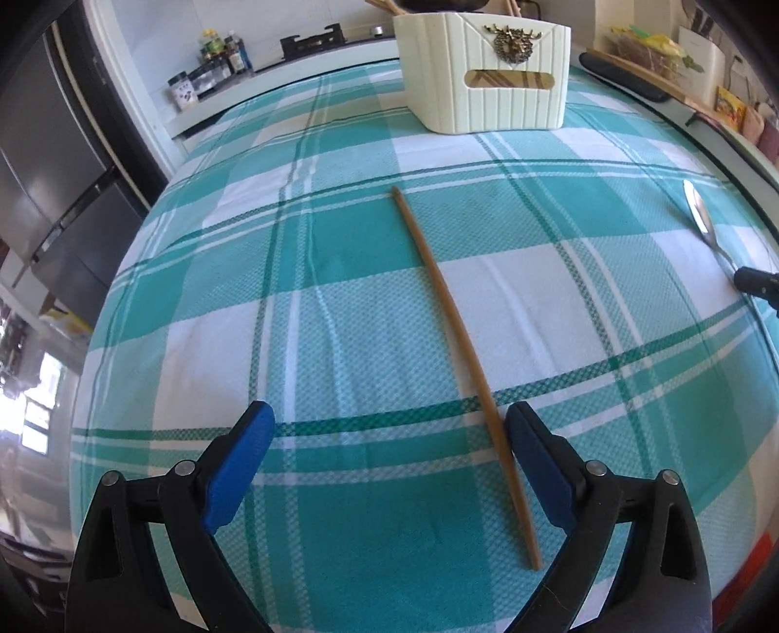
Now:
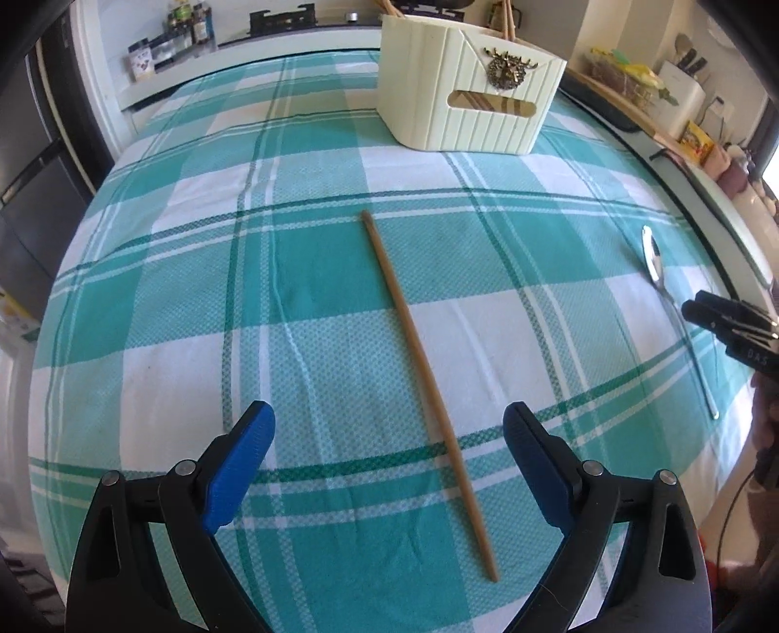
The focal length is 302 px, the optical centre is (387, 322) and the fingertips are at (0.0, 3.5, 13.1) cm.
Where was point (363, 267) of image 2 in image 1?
[394, 234]
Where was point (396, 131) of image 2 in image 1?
[425, 120]
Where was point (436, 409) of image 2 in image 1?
[468, 362]
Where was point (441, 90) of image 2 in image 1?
[456, 72]
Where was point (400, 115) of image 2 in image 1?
[425, 104]
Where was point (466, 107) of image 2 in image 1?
[485, 86]
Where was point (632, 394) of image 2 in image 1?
[693, 352]
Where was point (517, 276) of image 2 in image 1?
[553, 231]
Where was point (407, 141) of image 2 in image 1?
[436, 128]
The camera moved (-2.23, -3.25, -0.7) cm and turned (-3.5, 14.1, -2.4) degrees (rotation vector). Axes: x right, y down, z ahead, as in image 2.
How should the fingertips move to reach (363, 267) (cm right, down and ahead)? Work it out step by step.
Match in image 1: (394, 234)
Lens distortion: small
With the camera's turn undone = (394, 234) rotated by (3.5, -14.1, 2.4) degrees = (322, 210)
Shift in y = 210 - 267 = -57 px
Pixels from centre = 210 - 322 = -112 px
Depth = (focal length × move down - pixels from centre × move ahead) / shift = (302 × (-3.25) - (-112) × (-0.7)) / (-57) = (-981.5 - 78.4) / (-57) = -1059.9 / (-57) = 18.6 cm
Right of the camera = (x - centre x) × depth / focal length = (363 - 387) × 18.6 / 302 = -1.5 cm
Down from the camera = (y - centre y) × depth / focal length = (267 - 322) × 18.6 / 302 = -3.4 cm
Offset = (right, down, depth) - fingertips = (-1.5, -3.4, 18.6) - (0.0, 3.5, 13.1) = (-1.5, -6.9, 5.5) cm
Between the fingers? no
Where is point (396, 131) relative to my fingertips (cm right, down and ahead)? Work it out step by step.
Match in image 1: (425, 120)
Lens distortion: too large to triangulate
Estimated depth ≈ 24.6 cm
Right of the camera ≈ 0.9 cm
Down from the camera ≈ -18.3 cm
Offset = (right, down, depth) - fingertips = (0.9, -18.3, 24.6) - (0.0, 3.5, 13.1) = (0.9, -21.8, 11.5) cm
Between the fingers? no
